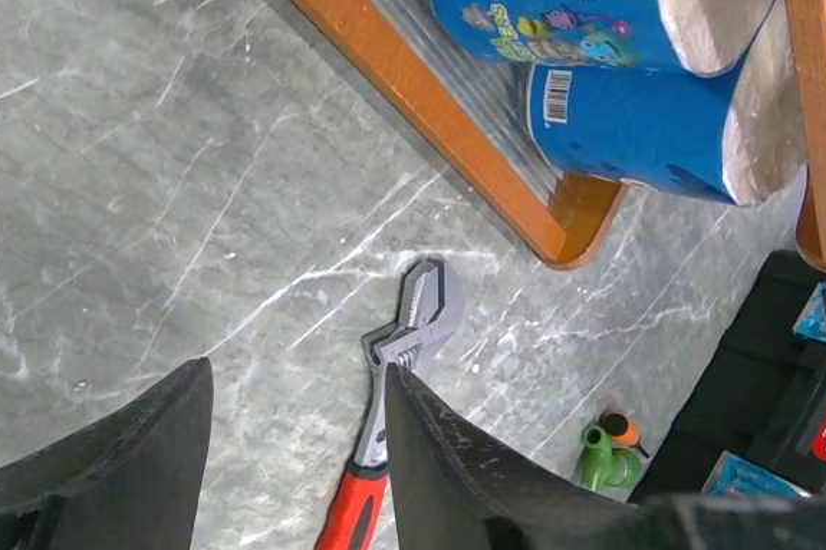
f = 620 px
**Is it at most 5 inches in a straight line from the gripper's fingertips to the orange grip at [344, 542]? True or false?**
False.

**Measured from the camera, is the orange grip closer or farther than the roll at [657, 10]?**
Farther.

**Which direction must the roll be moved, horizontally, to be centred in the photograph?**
Left.

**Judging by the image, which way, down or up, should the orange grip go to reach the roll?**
Up.

